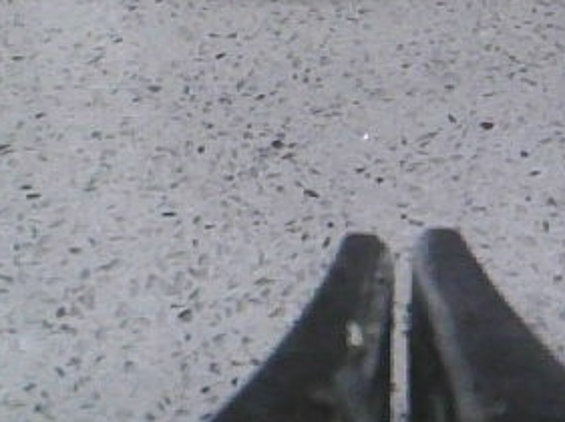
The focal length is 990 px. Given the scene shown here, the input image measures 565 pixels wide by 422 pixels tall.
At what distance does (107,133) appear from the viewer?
0.208m

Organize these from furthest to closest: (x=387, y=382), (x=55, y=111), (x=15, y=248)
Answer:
1. (x=55, y=111)
2. (x=15, y=248)
3. (x=387, y=382)

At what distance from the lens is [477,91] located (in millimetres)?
215

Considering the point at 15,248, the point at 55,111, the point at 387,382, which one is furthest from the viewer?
the point at 55,111

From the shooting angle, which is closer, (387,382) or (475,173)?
(387,382)

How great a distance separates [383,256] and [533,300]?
7.4cm

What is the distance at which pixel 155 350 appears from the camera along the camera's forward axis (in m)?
0.168

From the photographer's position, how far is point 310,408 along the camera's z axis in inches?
2.98

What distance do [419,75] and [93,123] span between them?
2.80 inches

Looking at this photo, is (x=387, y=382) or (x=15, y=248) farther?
(x=15, y=248)

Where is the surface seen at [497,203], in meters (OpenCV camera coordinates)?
(0.041, -0.001, 0.189)

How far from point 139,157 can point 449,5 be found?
0.090m

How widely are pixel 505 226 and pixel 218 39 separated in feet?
0.283

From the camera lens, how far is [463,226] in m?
0.185

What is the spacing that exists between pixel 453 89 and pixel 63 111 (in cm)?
8.4

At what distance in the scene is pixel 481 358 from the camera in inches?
3.27

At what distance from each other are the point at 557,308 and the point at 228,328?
56mm

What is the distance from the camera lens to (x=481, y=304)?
0.093 metres

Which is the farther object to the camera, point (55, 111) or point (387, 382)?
point (55, 111)

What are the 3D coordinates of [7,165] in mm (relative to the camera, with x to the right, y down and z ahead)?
(-53, -9, 202)

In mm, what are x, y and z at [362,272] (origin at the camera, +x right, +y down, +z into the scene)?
(8, 6, 100)

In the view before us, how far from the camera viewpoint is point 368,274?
0.100m

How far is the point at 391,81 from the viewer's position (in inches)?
8.63
